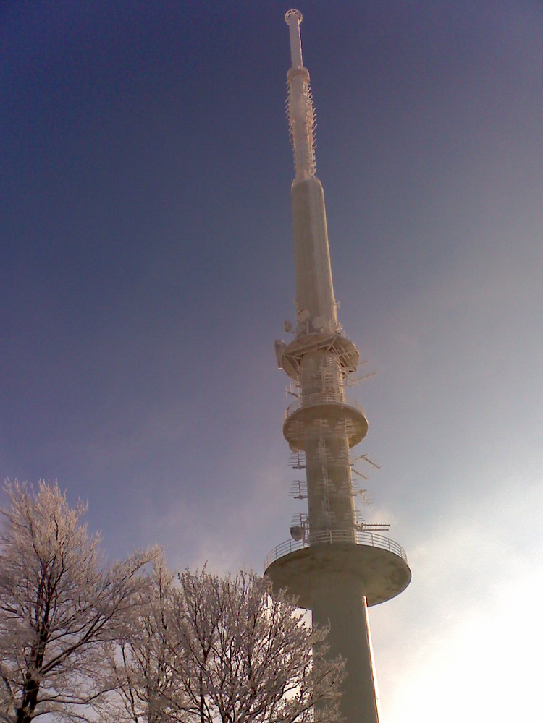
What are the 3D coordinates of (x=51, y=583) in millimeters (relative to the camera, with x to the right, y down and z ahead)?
(-8421, 8477, 26812)

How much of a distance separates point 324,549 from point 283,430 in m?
10.8

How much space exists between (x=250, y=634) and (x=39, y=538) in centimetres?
907

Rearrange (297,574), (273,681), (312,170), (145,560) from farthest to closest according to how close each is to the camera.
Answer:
(312,170), (297,574), (145,560), (273,681)

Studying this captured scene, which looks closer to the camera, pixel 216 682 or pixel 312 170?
pixel 216 682

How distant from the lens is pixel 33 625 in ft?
84.6

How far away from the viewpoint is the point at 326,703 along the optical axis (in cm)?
3167

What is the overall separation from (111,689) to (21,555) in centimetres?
609

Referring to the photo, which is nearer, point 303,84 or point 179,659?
point 179,659

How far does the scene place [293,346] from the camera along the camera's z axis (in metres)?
52.1

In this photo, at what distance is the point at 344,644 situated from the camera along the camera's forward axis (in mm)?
39281

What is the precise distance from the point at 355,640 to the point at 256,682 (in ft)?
53.3

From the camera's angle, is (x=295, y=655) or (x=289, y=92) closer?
(x=295, y=655)

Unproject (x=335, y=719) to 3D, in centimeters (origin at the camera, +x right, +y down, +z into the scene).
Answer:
(281, 1571, 3073)

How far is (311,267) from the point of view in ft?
183

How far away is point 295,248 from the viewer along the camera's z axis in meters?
57.7

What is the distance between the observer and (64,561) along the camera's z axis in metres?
27.4

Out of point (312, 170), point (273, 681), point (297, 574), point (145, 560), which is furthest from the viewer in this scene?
point (312, 170)

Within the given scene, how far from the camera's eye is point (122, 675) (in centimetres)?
2692

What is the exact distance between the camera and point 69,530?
2827 centimetres

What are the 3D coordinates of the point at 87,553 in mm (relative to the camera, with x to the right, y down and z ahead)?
(-7477, 7801, 28484)

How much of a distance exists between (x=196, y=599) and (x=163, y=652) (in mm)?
2340

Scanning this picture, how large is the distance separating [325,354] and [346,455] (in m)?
8.23
